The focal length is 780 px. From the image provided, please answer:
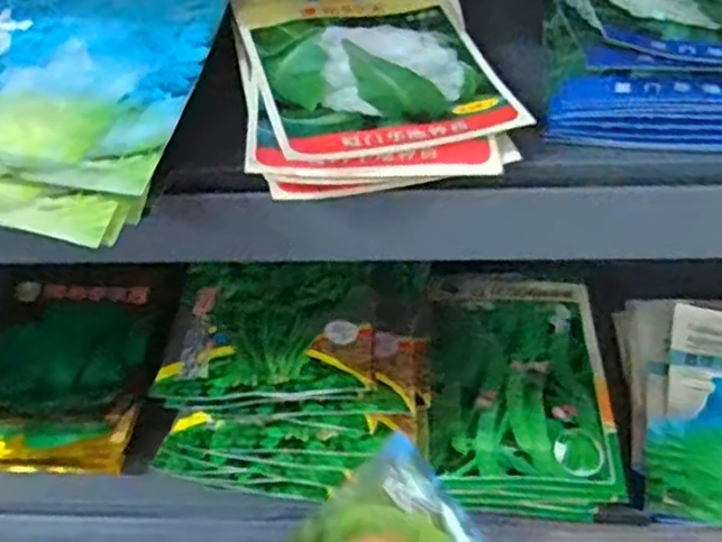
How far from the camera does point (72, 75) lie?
0.978ft

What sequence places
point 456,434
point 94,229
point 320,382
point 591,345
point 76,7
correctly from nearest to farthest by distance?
1. point 94,229
2. point 76,7
3. point 320,382
4. point 456,434
5. point 591,345

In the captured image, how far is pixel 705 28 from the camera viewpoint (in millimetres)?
276

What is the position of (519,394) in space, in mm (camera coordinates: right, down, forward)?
(106, 83, 528)

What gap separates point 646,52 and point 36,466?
1.624 feet

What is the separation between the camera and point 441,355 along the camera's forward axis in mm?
556

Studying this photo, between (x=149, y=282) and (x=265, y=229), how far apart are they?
0.378m

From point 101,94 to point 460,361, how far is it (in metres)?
0.338

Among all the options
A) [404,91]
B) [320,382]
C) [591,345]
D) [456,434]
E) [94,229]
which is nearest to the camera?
[94,229]

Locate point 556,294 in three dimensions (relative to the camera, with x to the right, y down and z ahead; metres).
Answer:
(0.148, 0.018, 0.595)

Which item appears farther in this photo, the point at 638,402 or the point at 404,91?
the point at 638,402

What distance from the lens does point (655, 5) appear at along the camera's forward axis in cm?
28.5

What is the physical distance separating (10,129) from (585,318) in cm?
43.0

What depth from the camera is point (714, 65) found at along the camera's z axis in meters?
0.261

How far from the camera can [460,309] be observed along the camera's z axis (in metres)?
0.583

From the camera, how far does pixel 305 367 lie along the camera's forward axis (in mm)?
470

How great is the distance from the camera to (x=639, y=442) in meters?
0.539

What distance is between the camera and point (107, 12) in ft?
1.069

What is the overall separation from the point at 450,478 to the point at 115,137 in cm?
31.5

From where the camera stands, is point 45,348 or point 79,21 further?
point 45,348

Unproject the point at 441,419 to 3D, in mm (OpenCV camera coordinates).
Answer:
(53, 98, 521)

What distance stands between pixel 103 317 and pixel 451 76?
425mm

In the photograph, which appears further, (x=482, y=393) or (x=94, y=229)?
(x=482, y=393)
